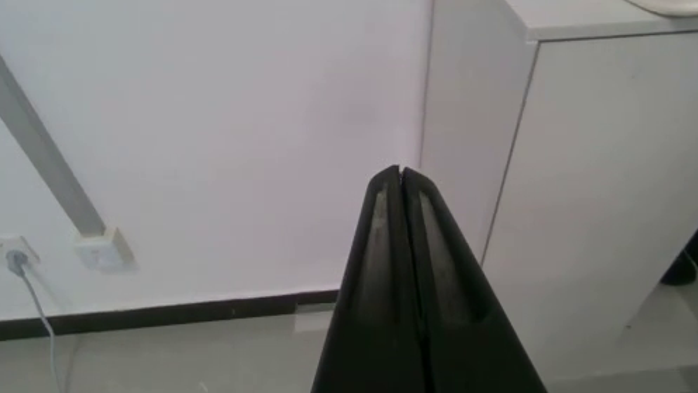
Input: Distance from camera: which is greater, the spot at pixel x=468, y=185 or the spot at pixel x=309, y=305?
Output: spot at pixel x=309, y=305
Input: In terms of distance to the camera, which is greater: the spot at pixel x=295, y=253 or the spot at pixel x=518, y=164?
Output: spot at pixel x=295, y=253
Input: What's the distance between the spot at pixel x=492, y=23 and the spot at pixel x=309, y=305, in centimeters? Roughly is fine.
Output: 79
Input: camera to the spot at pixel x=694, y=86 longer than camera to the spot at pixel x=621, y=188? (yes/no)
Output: No
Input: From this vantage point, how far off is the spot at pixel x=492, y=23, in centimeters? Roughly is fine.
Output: 42
